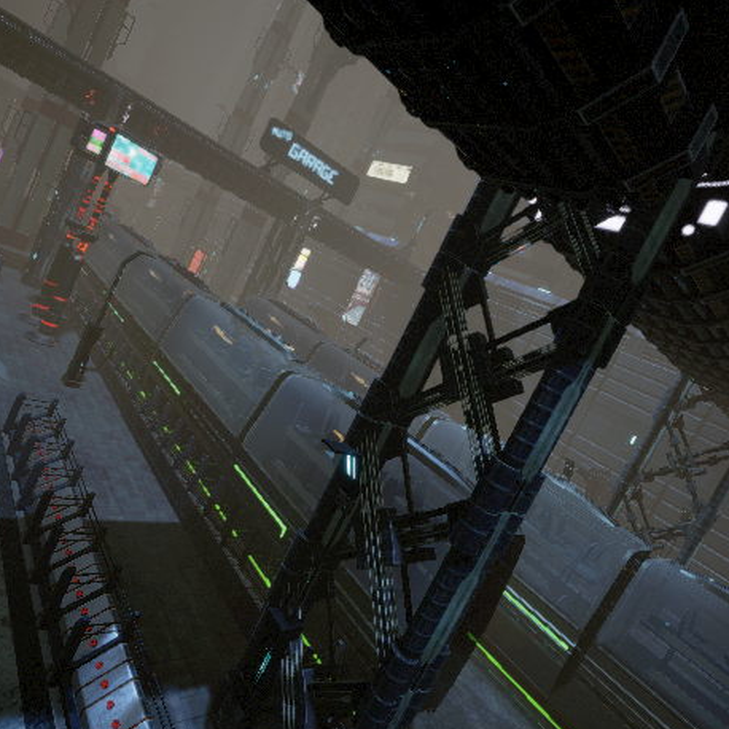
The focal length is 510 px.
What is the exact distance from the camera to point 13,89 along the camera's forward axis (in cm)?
6836

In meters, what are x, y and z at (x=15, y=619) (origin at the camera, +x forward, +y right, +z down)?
(9.22, -6.18, 4.51)

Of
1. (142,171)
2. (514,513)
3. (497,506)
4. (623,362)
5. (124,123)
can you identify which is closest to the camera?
(497,506)

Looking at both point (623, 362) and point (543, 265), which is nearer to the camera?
point (623, 362)

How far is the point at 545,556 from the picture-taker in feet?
58.3

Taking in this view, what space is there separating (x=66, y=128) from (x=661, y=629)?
42.2 meters

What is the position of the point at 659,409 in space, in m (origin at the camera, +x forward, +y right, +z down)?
(17.77, 10.38, 1.57)

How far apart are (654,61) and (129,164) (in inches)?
847

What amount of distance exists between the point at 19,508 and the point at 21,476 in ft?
3.96

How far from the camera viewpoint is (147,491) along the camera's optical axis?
14998 mm

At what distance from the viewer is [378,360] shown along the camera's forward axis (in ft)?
153

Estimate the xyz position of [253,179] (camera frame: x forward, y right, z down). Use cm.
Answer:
(3309, -721, -1216)

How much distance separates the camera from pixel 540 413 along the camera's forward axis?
6578 mm

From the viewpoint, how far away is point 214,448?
663 inches

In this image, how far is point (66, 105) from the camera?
112 ft

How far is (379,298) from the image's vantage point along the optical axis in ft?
159

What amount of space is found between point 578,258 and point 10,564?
38.7ft

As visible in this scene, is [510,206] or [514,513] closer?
[514,513]

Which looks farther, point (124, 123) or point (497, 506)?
point (124, 123)

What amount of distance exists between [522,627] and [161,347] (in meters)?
17.0

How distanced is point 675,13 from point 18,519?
46.4 ft

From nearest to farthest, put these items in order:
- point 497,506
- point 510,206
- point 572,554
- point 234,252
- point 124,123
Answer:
point 497,506
point 510,206
point 572,554
point 124,123
point 234,252

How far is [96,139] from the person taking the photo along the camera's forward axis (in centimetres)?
2000
